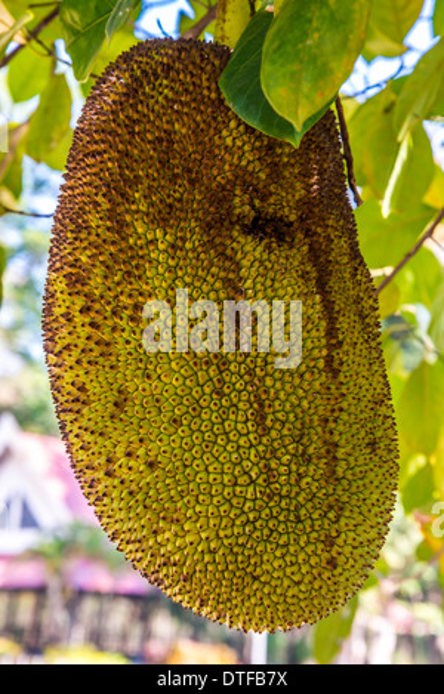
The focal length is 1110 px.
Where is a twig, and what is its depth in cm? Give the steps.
Location: (348, 153)
Edge pixels: (336, 96), (358, 206)
Size in the image = sqrt((358 - 336)^2 + (206 - 96)^2) = 112 px
True size ≈ 8.8 cm
Distance from the camera = focal length * true size / size in the image = 1110 * 8.8 / 112 = 87.2 cm
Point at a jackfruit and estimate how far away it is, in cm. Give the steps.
Location: (221, 416)
Edge pixels: (150, 43), (283, 629)
Size in the image = sqrt((283 - 150)^2 + (629 - 43)^2) = 601 px
True size ≈ 40.9 cm
Distance from the camera = focal length * true size / size in the image = 1110 * 40.9 / 601 = 75.5 cm
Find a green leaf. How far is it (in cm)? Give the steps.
Location: (250, 83)
Edge pixels: (247, 25), (267, 133)
Size in the image = sqrt((267 - 247)^2 + (133 - 25)^2) = 110 px
True size ≈ 7.2 cm
Distance from the camera = focal length * true size / size in the image = 1110 * 7.2 / 110 = 72.7 cm
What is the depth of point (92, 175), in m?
0.80
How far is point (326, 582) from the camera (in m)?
0.75
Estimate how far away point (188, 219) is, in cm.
76.3
